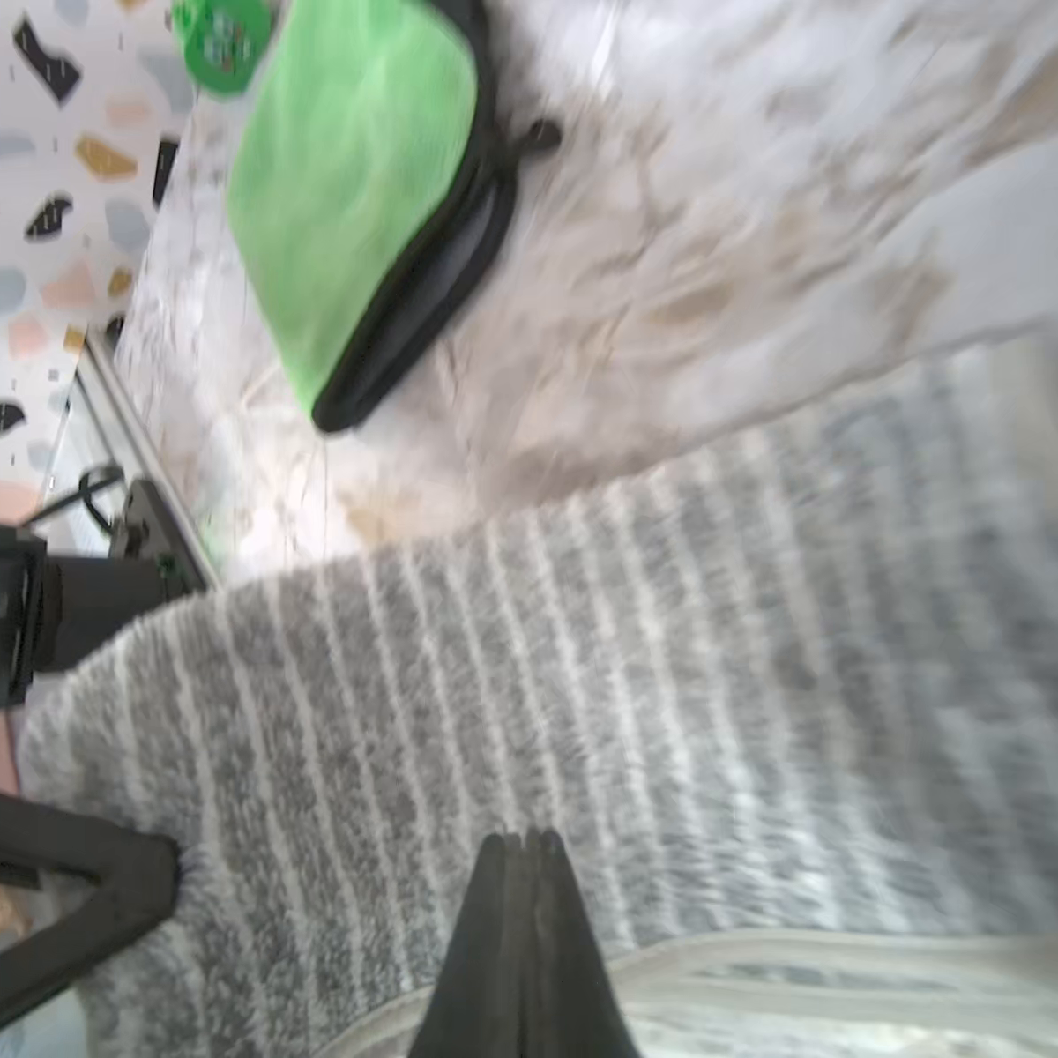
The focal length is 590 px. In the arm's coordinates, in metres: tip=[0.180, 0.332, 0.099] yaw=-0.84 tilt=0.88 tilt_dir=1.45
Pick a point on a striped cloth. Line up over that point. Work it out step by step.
Striped cloth: at (607, 660)
Spot straight below the gripper: (721, 769)
Gap right in the image: about -0.021 m
Gap up in the image: about 0.026 m
Image right, in the arm's axes = (cos(yaw), sin(yaw)) = (cos(-0.84), sin(-0.84)) = (0.667, -0.745)
Image up, in the arm's axes = (-sin(yaw), cos(yaw)) = (0.745, 0.667)
Move = gap right * image right + gap up * image up = -0.021 * (0.667, -0.745) + 0.026 * (0.745, 0.667) = (0.005, 0.033) m
Target = tip + move = (0.180, 0.332) + (0.005, 0.033) = (0.185, 0.365) m
Length of the move = sqrt(0.005^2 + 0.033^2) = 0.033 m
Already lined up (within 0.02 m)? 0.033 >= 0.02, so no
